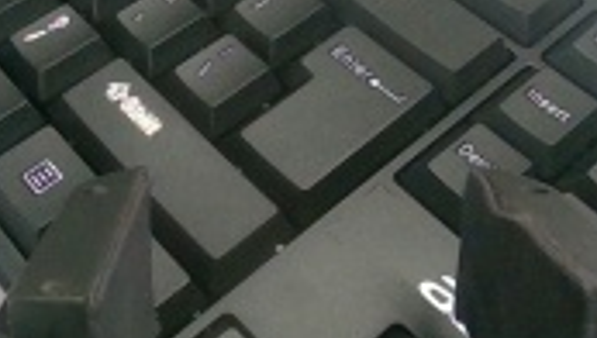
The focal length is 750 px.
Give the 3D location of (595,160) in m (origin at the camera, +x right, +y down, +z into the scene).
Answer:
(0.051, -0.001, 0.134)

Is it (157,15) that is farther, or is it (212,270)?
(157,15)

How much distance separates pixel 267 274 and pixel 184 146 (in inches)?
1.08

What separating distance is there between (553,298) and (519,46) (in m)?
0.083

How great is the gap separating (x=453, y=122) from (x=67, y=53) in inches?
2.90

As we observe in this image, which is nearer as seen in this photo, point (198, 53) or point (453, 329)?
point (453, 329)

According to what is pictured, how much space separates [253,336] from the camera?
0.116 metres

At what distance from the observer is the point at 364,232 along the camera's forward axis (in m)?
0.127

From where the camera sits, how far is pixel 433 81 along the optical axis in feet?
0.471

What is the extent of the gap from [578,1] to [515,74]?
0.024 m

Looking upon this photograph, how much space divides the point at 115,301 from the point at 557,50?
0.349 feet

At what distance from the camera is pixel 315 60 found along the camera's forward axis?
14.2 centimetres

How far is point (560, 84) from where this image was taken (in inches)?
5.54

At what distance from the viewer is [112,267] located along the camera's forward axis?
7.5 centimetres

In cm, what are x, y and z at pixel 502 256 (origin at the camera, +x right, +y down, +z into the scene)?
(2.3, 1.0, 8.8)

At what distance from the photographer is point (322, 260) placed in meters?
0.124

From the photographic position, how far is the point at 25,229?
12.1 centimetres

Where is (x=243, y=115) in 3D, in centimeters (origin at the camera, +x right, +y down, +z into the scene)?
(-1.1, -1.0, 13.9)

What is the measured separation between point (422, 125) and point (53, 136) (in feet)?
0.219

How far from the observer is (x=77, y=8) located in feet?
0.503
